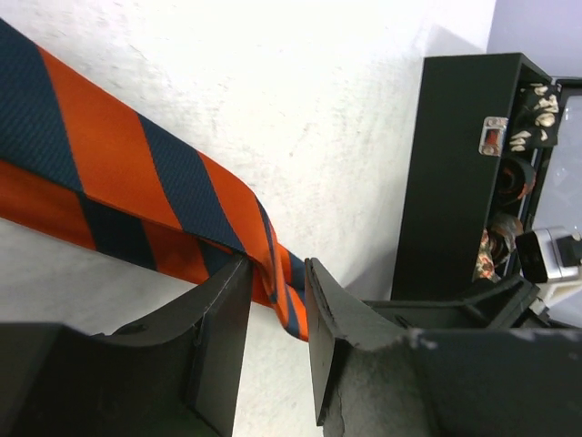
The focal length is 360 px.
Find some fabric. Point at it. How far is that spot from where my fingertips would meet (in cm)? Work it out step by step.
Where the fingertips would meet: at (277, 263), depth ≈ 14.9 cm
Fabric: at (94, 177), depth ≈ 11.3 cm
Forward = object depth - fingertip depth = 11.3 - 14.9 = -3.6 cm
Right of the fingertips ≈ -5.7 cm
Down from the fingertips ≈ -3.2 cm
Total distance = √(forward² + right² + down²) = √((-3.6)² + (-5.7)² + (-3.2)²) = 7.5 cm
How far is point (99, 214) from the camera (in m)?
0.124
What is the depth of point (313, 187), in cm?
23.1
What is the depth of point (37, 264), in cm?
11.8
